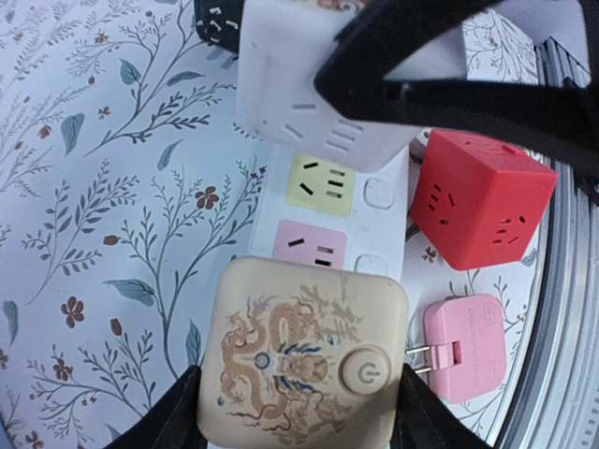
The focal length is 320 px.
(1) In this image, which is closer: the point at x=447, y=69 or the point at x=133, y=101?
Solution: point at x=447, y=69
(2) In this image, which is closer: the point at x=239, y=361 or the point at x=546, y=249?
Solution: point at x=239, y=361
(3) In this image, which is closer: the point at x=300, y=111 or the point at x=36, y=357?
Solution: point at x=300, y=111
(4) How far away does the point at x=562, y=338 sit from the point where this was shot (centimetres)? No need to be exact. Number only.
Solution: 19
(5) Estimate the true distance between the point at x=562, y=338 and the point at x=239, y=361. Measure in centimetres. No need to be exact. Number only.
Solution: 27
